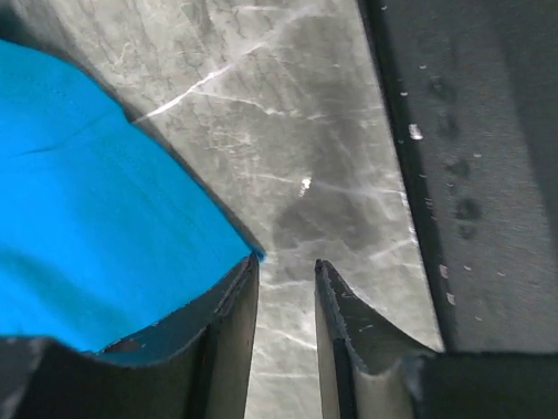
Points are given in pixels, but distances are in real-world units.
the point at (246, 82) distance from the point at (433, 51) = 6.6 cm
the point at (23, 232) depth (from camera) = 20.1 cm
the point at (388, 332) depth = 8.4 cm
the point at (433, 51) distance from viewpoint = 14.1 cm
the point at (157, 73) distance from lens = 16.9 cm
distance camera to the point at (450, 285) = 15.8 cm
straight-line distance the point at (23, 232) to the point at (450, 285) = 18.6 cm
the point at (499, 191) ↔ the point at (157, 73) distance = 13.3 cm
